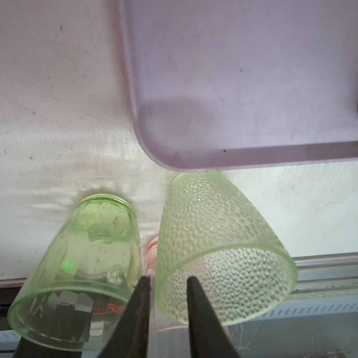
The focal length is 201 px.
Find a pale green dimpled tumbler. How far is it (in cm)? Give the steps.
Location: (218, 236)
Endpoints: (157, 245), (288, 252)
Apparent size = sqrt((288 - 157)**2 + (252 - 245)**2) = 131 px
Actual size ~ 6.3 cm
Distance = focal length * actual size / apparent size = 201 * 6.3 / 131 = 9.7 cm
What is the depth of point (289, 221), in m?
0.194
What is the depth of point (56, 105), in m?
0.125
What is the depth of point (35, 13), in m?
0.101
